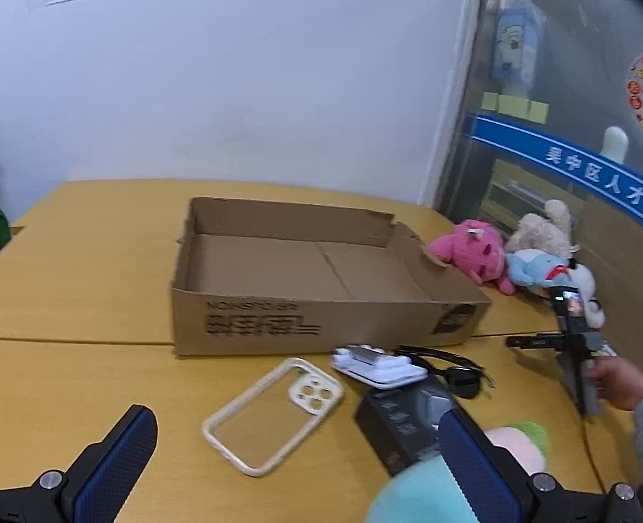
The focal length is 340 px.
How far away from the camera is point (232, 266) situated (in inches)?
20.80

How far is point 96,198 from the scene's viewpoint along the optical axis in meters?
0.72

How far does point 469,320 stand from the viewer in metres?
0.45

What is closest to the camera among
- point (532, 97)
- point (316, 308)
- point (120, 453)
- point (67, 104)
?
point (120, 453)

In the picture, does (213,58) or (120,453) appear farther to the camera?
(213,58)

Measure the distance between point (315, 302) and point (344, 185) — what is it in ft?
2.88

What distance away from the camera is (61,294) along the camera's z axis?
37.0 cm

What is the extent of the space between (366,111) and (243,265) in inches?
30.92

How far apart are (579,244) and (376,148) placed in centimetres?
73.6

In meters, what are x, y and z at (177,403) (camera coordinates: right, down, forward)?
(-0.139, 0.134, 0.281)

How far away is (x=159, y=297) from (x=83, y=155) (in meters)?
0.76

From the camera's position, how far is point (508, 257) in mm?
749

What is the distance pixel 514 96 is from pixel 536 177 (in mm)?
315

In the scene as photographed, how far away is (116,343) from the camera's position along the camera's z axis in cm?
32.8

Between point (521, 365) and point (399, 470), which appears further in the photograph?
point (521, 365)

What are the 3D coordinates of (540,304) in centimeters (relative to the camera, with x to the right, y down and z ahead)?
(55.3, 8.7, 71.2)

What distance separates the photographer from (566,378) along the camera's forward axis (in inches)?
16.05

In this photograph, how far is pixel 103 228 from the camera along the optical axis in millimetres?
578

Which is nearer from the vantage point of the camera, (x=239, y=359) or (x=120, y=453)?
(x=120, y=453)

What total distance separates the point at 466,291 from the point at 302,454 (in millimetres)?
367

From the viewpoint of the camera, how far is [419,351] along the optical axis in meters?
0.43

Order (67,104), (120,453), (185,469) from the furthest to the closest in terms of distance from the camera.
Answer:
(67,104)
(185,469)
(120,453)

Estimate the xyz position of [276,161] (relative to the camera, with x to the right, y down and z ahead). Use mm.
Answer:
(-140, -326, 1053)
